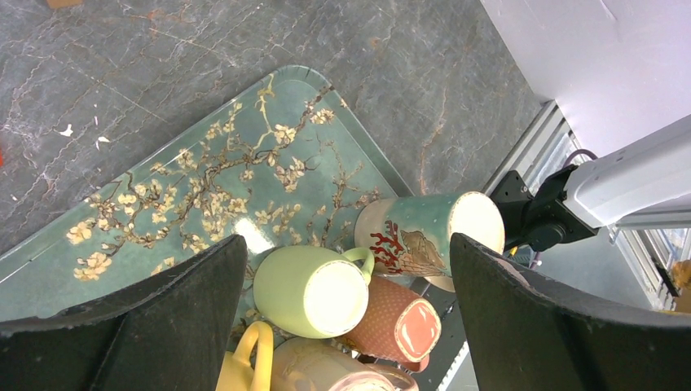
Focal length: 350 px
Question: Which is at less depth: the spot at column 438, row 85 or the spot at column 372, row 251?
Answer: spot at column 372, row 251

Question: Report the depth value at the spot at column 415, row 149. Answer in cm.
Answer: 47.7

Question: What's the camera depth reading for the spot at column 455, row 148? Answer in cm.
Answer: 51.7

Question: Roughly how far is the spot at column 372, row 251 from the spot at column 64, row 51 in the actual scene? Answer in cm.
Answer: 33.2

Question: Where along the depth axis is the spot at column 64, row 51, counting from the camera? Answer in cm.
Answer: 29.6

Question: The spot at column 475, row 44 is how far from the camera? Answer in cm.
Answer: 57.2

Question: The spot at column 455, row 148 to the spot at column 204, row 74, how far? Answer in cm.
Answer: 34.8

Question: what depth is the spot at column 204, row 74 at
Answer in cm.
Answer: 35.1

